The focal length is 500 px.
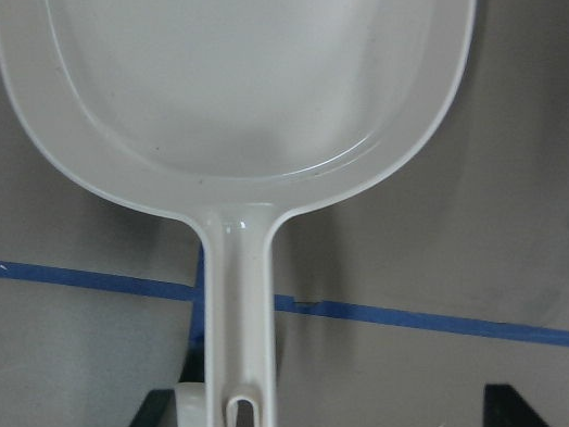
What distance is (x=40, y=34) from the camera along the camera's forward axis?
0.26 m

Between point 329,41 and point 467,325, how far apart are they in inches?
7.22

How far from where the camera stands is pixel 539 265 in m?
0.29

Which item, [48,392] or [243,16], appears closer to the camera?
[243,16]

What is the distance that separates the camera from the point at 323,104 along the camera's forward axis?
28.0 centimetres

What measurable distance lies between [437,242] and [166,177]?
159 millimetres

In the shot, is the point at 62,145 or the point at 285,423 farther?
the point at 285,423

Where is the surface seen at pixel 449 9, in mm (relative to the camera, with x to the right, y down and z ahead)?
(80, -99, 244)

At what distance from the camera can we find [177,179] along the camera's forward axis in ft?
0.91

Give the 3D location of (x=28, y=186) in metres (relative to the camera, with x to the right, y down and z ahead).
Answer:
(-0.146, -0.015, 0.289)

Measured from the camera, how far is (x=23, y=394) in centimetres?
30.6

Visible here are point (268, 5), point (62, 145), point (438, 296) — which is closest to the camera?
point (62, 145)

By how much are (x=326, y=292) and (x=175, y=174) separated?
111 millimetres

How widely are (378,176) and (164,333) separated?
0.16 m

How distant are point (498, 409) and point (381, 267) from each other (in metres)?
0.16

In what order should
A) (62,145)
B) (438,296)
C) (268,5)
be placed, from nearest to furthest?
(62,145) → (268,5) → (438,296)

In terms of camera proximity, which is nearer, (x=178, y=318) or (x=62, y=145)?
(x=62, y=145)

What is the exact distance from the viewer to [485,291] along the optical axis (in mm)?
298

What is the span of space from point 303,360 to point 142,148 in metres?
0.16

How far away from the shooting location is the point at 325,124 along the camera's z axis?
281mm

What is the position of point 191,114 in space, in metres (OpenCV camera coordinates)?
(-0.052, -0.055, 0.282)

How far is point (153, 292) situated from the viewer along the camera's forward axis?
11.71 inches

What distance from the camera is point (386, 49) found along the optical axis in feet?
0.89
